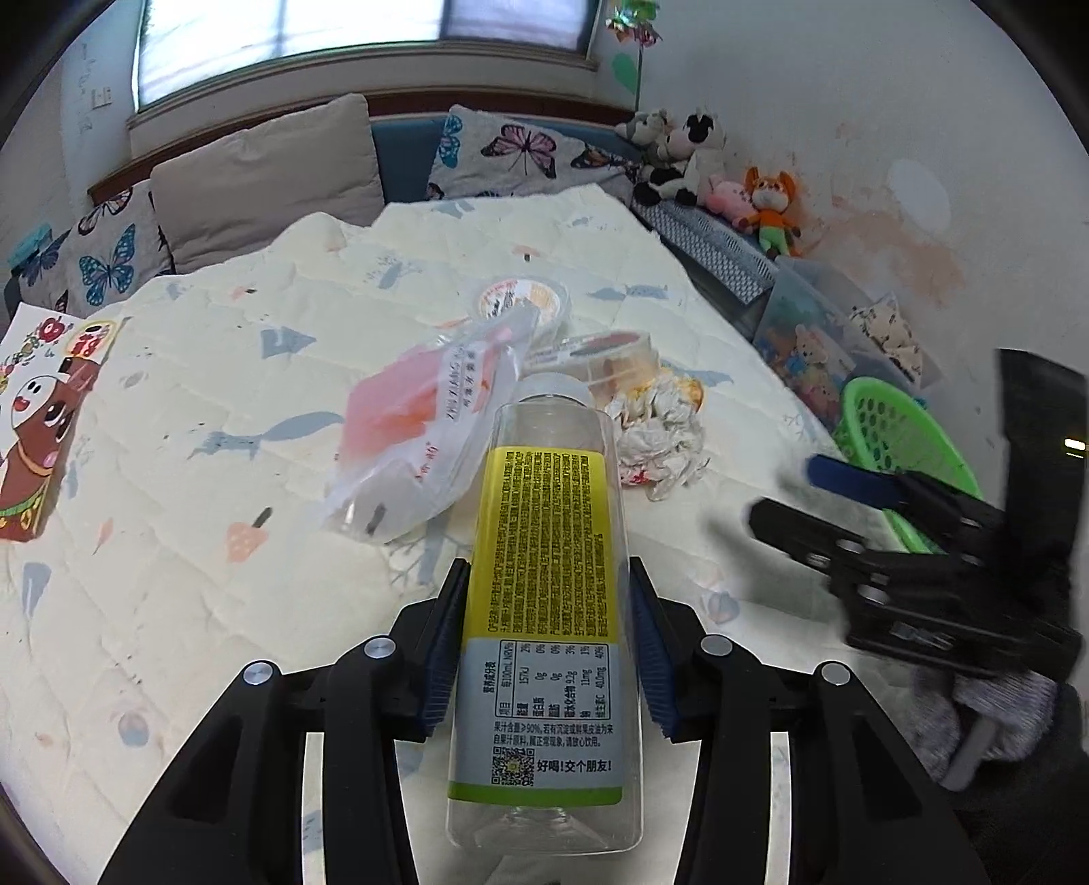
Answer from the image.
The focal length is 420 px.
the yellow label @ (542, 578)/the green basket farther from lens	The green basket
